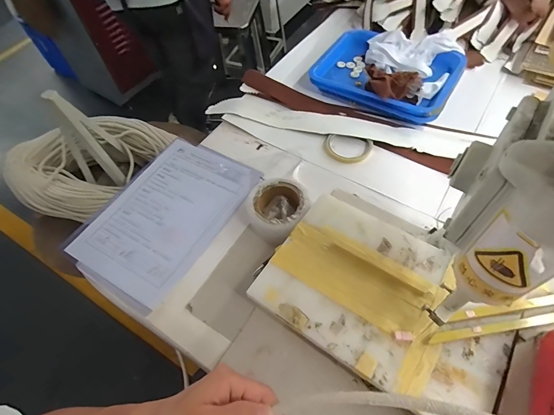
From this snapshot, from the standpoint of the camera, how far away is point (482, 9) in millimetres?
755

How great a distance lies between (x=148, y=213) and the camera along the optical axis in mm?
580

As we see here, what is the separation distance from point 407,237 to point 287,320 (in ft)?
0.67

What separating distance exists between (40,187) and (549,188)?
1.05m

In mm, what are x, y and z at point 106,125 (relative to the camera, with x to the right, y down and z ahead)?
(-464, -224, 898)

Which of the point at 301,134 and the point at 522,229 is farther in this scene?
the point at 301,134

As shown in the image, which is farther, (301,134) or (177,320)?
(301,134)

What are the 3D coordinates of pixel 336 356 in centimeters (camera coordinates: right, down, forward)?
(7.0, 17.6, 39.1)

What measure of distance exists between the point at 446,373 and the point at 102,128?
0.94 meters

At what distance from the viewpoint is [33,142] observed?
95.0cm

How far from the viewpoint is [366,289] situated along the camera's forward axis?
42.7 centimetres

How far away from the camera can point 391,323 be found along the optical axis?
40.0 cm

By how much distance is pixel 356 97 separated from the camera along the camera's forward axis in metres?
0.68

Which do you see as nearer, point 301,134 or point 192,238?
point 192,238

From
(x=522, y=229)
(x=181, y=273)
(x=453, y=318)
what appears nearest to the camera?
(x=522, y=229)

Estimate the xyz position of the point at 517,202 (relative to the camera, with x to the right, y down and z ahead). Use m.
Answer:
(0.150, -0.003, 0.205)

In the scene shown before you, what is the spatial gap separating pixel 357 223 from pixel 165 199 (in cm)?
34.2

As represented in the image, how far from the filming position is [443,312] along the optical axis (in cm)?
35.8

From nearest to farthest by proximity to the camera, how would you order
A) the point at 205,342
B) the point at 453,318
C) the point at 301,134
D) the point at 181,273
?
the point at 453,318
the point at 205,342
the point at 181,273
the point at 301,134

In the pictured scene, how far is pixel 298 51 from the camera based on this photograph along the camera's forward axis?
0.79m

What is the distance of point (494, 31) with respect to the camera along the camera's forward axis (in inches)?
29.50

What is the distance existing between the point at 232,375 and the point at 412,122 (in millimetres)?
576

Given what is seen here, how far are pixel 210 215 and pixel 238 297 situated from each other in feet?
0.52
